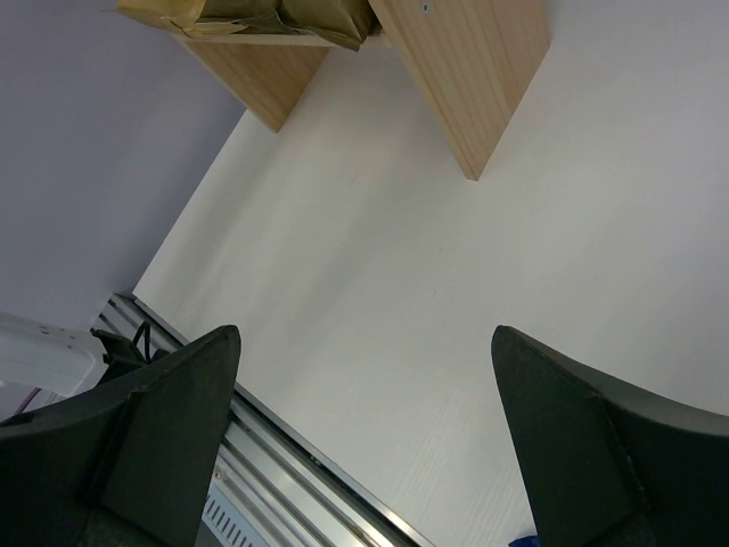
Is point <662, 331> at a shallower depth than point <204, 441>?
no
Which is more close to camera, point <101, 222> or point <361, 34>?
point <361, 34>
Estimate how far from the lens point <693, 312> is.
36.9cm
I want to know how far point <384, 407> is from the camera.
47.3cm
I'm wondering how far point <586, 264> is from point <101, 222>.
73.5cm
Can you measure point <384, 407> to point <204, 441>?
37.2cm
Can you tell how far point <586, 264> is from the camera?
42.7cm
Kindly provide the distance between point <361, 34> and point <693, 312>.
35.4cm
